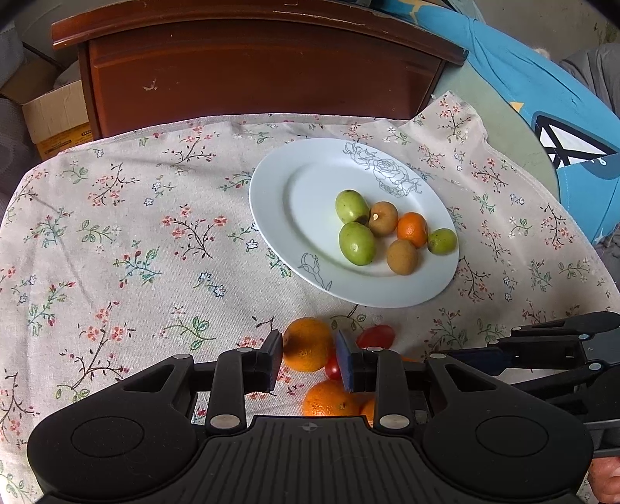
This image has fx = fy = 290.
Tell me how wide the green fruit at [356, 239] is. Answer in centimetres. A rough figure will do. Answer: 3 cm
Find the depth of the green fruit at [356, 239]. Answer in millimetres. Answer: 213 mm
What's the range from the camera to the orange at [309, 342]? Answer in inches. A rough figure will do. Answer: 6 in
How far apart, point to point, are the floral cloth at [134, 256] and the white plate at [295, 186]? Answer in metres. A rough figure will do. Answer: 0.15 m
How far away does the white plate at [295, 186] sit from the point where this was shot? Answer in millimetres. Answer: 261 mm
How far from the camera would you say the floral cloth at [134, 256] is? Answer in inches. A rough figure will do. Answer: 8 in
